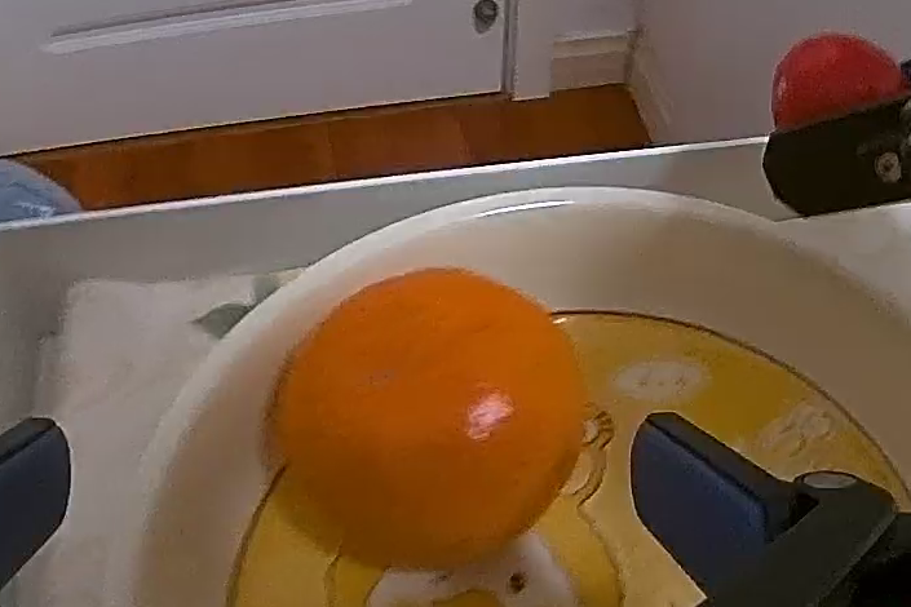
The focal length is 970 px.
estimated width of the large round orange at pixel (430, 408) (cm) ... 5.9
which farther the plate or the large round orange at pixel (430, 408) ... plate
